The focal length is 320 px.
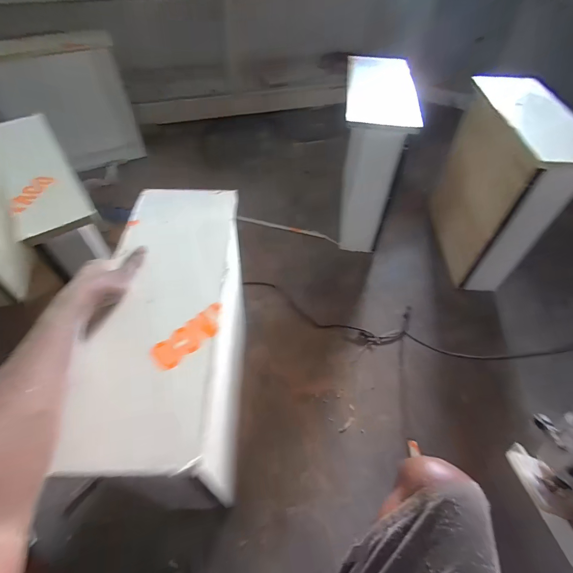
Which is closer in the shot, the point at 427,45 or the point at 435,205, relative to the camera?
the point at 435,205

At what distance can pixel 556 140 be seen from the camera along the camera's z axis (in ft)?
2.977

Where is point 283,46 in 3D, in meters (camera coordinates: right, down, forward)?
(-0.018, -1.561, 2.115)

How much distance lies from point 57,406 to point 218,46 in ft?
7.964

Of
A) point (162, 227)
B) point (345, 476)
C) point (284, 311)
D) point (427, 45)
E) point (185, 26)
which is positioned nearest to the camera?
point (162, 227)

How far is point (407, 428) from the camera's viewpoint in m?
0.813

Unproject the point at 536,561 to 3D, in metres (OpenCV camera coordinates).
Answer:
(0.476, 0.523, 0.619)

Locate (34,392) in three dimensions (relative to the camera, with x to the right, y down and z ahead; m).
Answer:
(-0.232, 0.097, 0.299)

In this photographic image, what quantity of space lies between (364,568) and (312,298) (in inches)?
29.75

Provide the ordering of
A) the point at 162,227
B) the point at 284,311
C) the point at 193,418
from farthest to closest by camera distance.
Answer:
the point at 284,311
the point at 162,227
the point at 193,418

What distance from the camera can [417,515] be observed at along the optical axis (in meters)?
0.378

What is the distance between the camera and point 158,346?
41.7 cm

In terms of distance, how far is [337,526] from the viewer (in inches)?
26.77

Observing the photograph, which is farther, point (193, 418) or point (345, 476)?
point (345, 476)

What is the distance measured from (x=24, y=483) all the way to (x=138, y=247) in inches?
12.97

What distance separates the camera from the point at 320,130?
189.5 centimetres

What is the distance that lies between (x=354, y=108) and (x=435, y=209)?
470 mm

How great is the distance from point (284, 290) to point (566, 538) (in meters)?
0.810

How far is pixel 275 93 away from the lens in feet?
7.565

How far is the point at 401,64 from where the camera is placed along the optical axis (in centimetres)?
103.6

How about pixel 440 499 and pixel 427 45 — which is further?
pixel 427 45

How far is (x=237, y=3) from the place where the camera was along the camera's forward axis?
190.0 cm

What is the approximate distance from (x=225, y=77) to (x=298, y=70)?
497 millimetres
